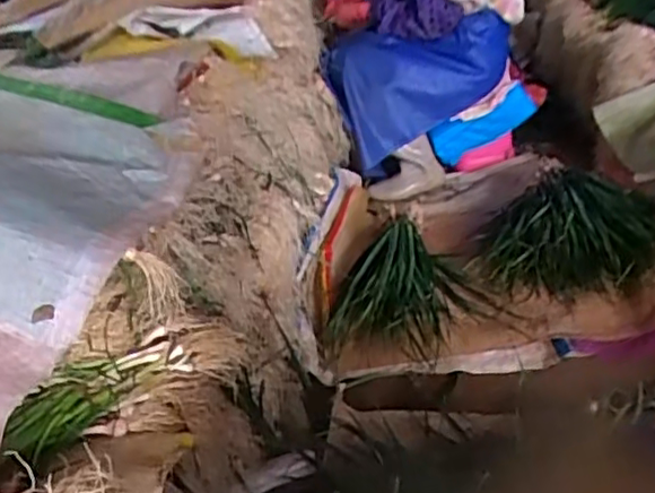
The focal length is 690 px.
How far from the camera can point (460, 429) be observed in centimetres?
111.4

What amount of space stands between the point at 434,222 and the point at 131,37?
1006 millimetres

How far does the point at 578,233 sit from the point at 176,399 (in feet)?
3.682

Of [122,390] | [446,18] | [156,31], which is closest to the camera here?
[122,390]

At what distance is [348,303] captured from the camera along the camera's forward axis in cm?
137.6

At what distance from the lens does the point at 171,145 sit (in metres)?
0.803

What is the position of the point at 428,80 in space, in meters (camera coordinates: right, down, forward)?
(0.302, -0.494, 2.062)

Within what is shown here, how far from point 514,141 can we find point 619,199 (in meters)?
0.854

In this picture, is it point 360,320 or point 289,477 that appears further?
point 360,320

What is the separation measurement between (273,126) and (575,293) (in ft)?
2.325

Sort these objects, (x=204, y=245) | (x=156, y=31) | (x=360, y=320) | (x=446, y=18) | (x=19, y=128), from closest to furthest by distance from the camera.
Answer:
1. (x=19, y=128)
2. (x=204, y=245)
3. (x=156, y=31)
4. (x=360, y=320)
5. (x=446, y=18)

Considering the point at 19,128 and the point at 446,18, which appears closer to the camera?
the point at 19,128

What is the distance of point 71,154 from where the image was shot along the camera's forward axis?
0.797 meters

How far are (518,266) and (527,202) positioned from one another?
29.6 cm

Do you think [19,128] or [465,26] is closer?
[19,128]

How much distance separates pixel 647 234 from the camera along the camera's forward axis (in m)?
1.493

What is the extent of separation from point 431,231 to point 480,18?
2.678 ft

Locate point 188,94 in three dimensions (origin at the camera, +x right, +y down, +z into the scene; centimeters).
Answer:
(-21.3, -23.2, 105.5)

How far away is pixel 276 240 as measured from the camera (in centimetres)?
115.8

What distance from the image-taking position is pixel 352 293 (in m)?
1.398

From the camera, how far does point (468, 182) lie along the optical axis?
2.208 meters

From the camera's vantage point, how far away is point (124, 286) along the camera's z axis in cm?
68.3

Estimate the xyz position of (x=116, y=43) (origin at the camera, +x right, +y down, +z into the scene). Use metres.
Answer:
(-0.356, -0.343, 1.168)
